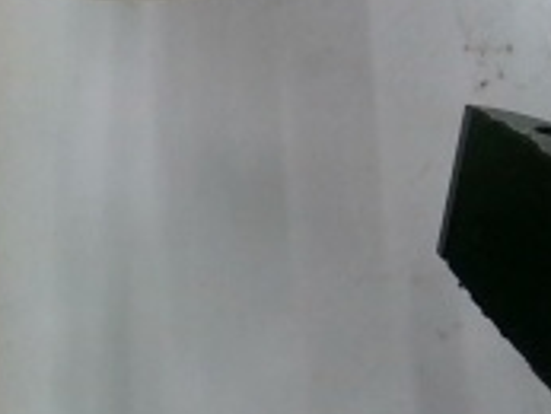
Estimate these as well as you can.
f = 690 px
<question>Tell me the distance from the camera to the surface at (371,116).</question>
<answer>206 mm.</answer>
<question>How far from the surface at (498,339) is the surface at (485,97)?</question>
<answer>67 mm.</answer>
<question>Need depth of the surface at (364,342) from the camera.</question>
<answer>193 mm.</answer>
<question>Determine the distance from the surface at (348,71) to the surface at (371,116).</question>
<answer>15 mm.</answer>
<question>So is the surface at (501,358) further from the camera than 100 mm, would you say?</question>
<answer>Yes.</answer>
